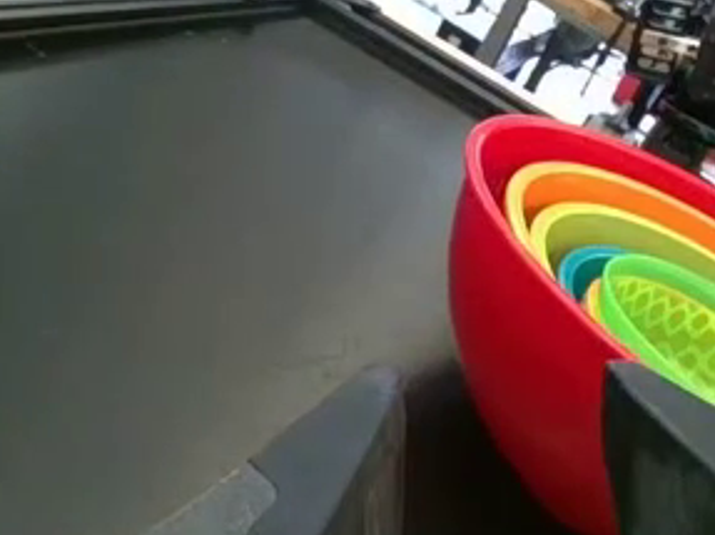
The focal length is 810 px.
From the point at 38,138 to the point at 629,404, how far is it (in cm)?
40.0

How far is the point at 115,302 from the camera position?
34.7 cm

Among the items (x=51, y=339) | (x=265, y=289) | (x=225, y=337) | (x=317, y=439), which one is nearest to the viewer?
(x=317, y=439)

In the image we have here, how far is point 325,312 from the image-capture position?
1.322 feet

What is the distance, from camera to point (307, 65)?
2.301 feet

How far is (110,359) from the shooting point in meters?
0.32

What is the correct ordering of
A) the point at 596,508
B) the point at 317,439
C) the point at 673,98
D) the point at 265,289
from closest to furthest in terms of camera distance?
the point at 317,439 → the point at 596,508 → the point at 265,289 → the point at 673,98

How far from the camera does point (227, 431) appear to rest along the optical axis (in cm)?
31.0

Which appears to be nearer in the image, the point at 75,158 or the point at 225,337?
the point at 225,337

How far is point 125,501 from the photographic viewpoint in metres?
0.27

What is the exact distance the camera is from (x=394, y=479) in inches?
3.71

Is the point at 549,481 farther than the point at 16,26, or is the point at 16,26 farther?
the point at 16,26

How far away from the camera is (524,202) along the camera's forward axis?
1.189 feet

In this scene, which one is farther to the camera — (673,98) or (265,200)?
(673,98)

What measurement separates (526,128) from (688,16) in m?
0.24

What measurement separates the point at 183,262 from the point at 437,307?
144mm

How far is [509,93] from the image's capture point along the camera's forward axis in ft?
2.70

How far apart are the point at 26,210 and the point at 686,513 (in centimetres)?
35.3

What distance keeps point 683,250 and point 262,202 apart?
0.23m

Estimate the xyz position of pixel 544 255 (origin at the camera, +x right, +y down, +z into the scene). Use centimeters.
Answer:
(8.5, -0.6, 36.1)

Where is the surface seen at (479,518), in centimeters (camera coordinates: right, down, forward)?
(5.0, 10.2, 32.4)

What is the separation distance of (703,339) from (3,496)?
310 millimetres

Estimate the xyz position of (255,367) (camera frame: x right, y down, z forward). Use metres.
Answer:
(-0.042, 0.042, 0.347)
